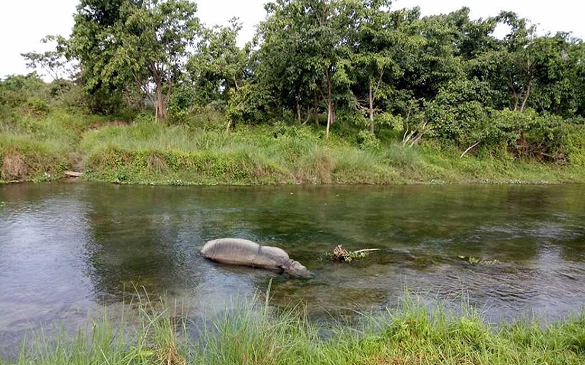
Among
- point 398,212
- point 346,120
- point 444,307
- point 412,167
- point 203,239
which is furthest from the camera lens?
point 346,120

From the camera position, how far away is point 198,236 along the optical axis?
297 inches

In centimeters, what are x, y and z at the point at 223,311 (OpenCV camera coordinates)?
(-75, 141, 451)

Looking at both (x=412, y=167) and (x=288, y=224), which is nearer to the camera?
(x=288, y=224)

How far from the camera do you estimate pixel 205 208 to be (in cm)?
996

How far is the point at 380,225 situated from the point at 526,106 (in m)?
15.8

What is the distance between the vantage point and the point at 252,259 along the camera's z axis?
5955 millimetres

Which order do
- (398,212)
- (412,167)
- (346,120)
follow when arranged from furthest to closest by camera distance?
(346,120) → (412,167) → (398,212)

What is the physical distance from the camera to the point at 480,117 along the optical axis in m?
18.4

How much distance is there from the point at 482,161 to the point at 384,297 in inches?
607

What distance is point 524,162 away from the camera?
1938 cm

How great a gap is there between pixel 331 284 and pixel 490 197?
9.73 meters

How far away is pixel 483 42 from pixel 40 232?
21.5 metres

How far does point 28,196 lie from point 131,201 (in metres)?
2.70

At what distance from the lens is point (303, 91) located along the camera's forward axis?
18.7 m

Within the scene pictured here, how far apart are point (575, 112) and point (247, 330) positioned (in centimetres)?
2389

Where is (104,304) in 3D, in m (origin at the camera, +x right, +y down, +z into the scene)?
(-2.10, 1.37, 4.59)

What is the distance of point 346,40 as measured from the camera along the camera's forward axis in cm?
1735

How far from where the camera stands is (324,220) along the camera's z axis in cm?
906

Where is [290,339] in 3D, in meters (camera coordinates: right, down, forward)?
(-0.02, 1.24, 3.25)

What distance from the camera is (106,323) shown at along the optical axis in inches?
119

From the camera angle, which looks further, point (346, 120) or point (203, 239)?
point (346, 120)

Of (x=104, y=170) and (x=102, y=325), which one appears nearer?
(x=102, y=325)
